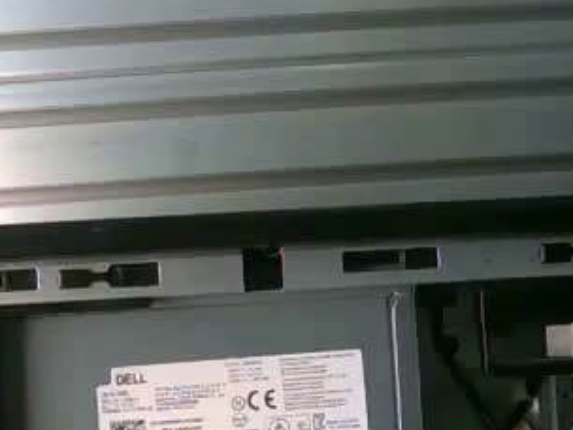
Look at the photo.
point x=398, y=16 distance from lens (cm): 39.8
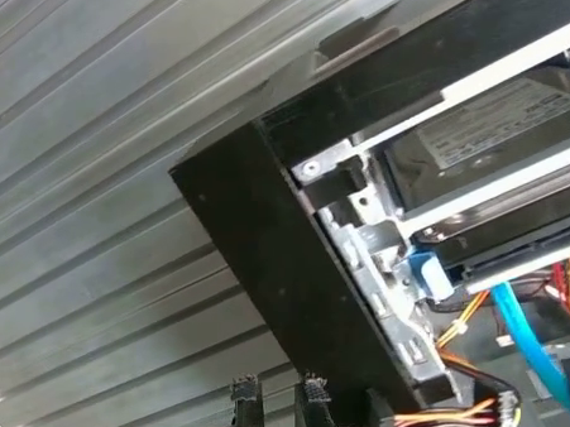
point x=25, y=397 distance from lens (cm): 44.7
